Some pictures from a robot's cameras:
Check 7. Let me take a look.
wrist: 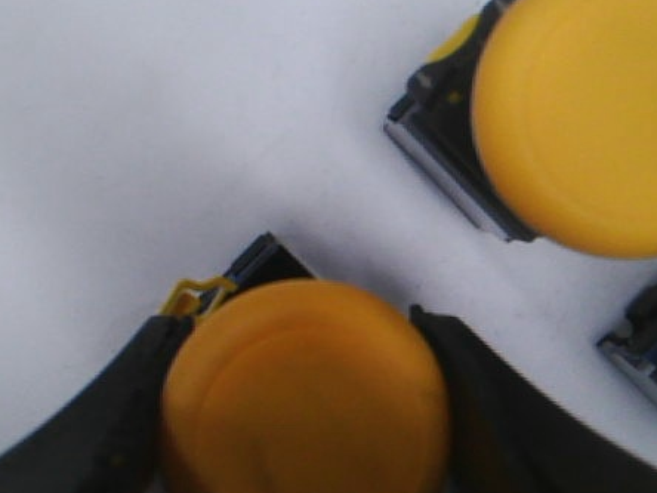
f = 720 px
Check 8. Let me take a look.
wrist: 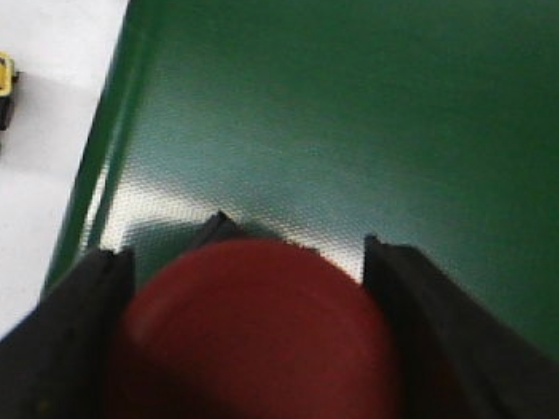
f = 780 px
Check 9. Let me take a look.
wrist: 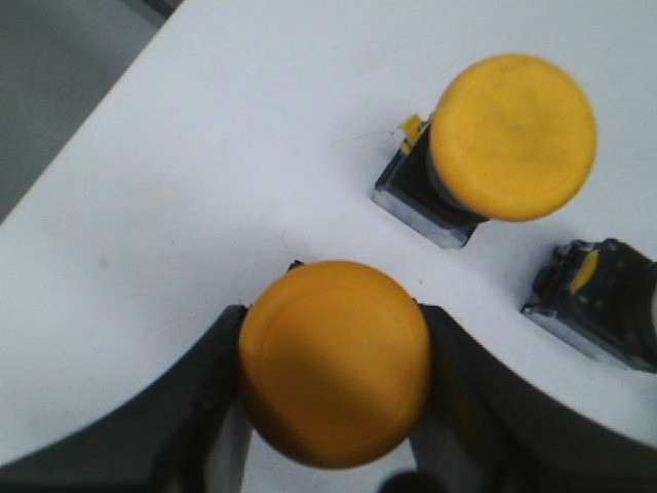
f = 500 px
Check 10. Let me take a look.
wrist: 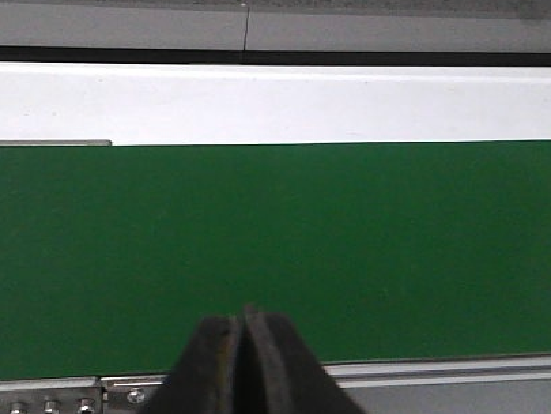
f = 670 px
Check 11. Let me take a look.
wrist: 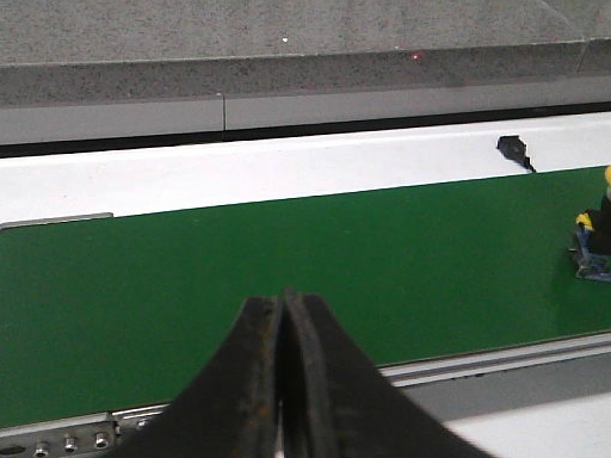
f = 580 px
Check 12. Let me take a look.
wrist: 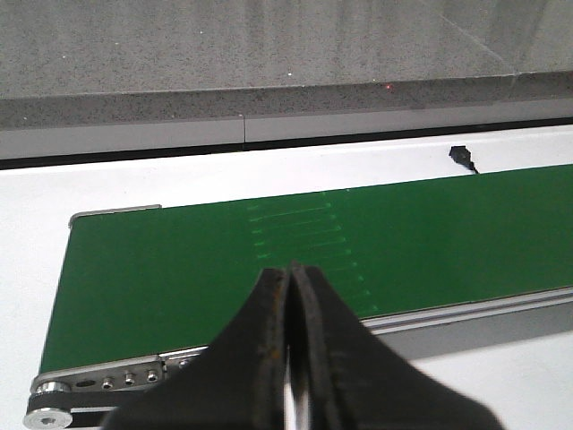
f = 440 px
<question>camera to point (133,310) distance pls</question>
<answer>327 mm.</answer>
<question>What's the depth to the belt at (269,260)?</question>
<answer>368 mm.</answer>
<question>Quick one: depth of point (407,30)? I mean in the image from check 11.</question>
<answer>599 mm.</answer>
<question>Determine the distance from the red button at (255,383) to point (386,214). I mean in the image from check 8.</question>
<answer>88 mm.</answer>
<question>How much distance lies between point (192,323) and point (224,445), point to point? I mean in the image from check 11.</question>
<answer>285 mm.</answer>
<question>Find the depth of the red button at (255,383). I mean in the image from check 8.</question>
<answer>101 mm.</answer>
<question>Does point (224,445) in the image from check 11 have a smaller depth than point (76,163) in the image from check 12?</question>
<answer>Yes.</answer>
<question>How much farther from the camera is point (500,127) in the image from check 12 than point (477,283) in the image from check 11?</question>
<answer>295 mm.</answer>
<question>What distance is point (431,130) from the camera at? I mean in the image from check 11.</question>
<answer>638 mm.</answer>
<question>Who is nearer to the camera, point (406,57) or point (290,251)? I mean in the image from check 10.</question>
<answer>Point (290,251).</answer>
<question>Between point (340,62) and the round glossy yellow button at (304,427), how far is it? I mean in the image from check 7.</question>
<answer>93 mm.</answer>
